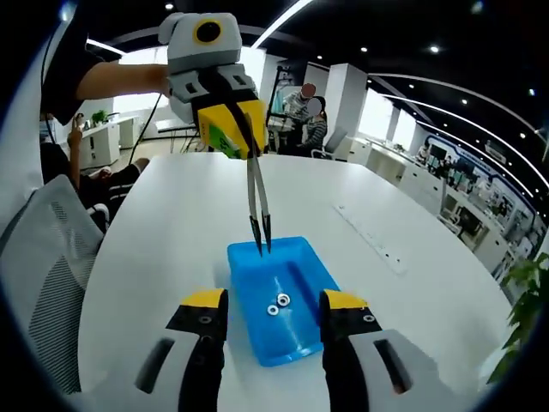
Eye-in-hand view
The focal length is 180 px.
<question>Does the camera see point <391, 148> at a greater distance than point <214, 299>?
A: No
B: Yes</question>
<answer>B</answer>
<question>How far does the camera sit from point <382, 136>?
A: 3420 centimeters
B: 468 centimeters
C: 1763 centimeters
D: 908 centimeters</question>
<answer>B</answer>
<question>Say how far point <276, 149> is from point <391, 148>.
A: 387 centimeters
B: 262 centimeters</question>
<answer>A</answer>
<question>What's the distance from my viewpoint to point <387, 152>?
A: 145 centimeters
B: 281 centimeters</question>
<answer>B</answer>
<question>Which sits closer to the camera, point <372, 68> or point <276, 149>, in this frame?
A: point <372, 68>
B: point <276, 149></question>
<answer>B</answer>
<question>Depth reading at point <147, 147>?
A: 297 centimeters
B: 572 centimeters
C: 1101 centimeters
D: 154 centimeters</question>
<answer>A</answer>
